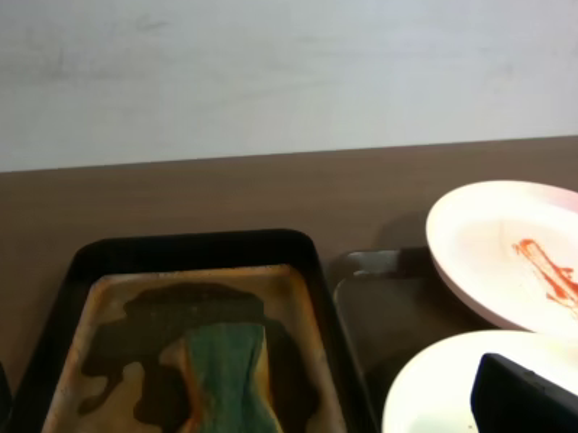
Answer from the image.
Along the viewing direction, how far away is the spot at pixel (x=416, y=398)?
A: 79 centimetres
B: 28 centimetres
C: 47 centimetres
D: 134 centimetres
B
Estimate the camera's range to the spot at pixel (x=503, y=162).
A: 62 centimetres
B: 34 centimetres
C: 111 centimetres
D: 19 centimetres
A
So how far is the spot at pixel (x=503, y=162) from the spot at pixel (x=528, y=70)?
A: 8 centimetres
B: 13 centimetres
B
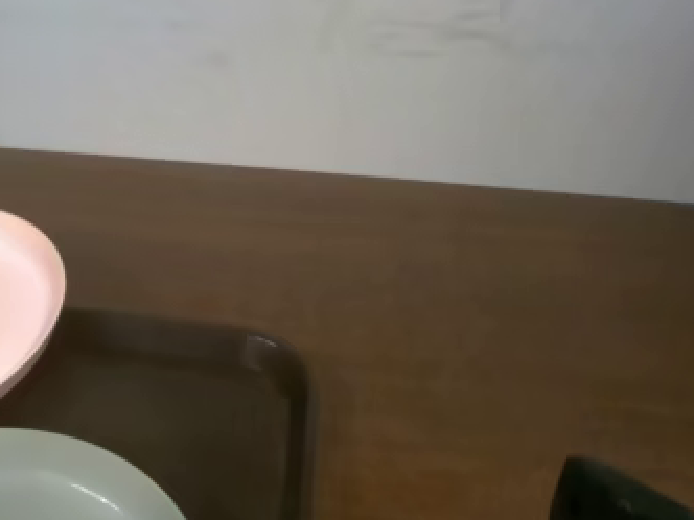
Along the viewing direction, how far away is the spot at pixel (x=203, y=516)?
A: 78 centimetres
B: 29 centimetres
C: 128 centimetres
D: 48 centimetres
B
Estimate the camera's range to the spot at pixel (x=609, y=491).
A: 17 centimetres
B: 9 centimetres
B
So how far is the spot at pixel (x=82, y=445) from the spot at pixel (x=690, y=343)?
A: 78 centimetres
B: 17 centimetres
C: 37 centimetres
C
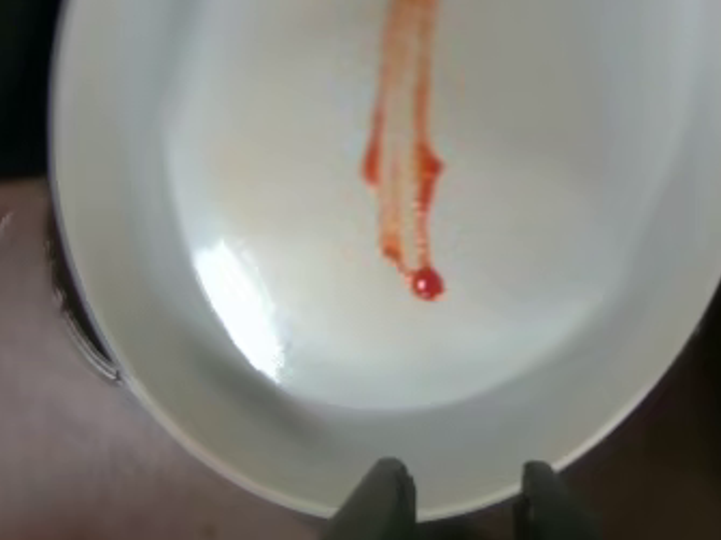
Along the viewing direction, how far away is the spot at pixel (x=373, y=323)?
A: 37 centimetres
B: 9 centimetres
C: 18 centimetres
C
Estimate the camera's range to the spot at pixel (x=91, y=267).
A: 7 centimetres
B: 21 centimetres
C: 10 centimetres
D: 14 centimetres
B
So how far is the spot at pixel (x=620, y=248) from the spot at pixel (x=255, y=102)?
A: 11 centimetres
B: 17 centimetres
A
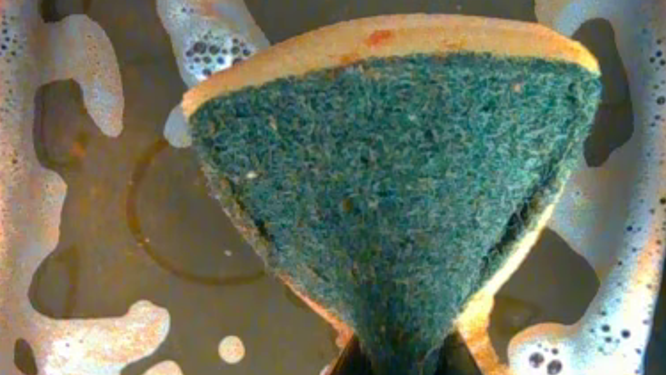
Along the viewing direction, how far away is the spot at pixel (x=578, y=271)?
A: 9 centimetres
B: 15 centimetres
B
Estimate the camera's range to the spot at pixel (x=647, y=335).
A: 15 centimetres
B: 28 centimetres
A
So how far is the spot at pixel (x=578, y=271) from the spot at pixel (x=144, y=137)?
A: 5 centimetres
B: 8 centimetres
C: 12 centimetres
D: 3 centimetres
C
